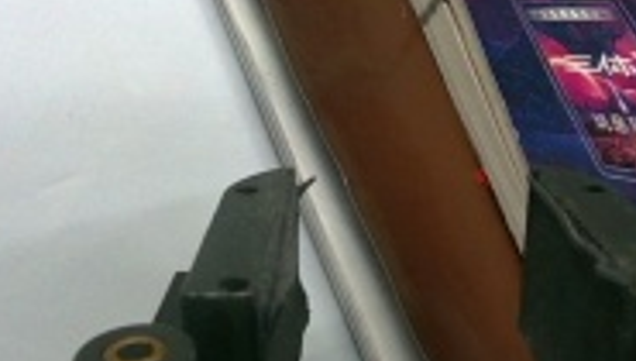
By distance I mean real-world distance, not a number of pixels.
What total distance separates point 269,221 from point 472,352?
0.063 metres

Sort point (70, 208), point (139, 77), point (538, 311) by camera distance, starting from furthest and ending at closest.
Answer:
1. point (139, 77)
2. point (70, 208)
3. point (538, 311)

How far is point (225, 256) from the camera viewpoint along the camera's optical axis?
80mm

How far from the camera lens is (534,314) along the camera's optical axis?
9.5cm

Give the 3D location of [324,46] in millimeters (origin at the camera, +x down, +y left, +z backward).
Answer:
(-31, -2, -172)

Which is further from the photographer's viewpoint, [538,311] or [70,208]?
[70,208]

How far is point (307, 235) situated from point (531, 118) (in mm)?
56

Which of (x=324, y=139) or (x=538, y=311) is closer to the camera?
(x=538, y=311)

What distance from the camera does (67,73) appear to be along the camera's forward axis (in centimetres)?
15.2

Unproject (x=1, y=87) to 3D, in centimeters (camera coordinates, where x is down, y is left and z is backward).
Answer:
(-1.8, 6.0, -14.5)

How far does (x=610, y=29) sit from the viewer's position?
196 millimetres

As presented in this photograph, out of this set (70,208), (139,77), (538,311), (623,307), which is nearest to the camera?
(623,307)

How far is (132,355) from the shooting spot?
0.235ft

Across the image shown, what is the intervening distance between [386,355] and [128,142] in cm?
6.4

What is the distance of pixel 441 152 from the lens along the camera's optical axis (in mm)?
163

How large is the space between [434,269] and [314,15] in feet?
0.229

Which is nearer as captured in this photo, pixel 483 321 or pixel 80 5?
pixel 483 321

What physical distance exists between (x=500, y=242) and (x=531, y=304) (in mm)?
57

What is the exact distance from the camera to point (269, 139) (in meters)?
0.158

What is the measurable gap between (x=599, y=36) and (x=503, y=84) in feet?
0.148

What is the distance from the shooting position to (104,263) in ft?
0.428

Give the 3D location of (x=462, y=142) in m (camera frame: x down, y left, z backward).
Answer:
(-0.009, -0.033, -0.167)

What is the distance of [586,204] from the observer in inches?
3.54
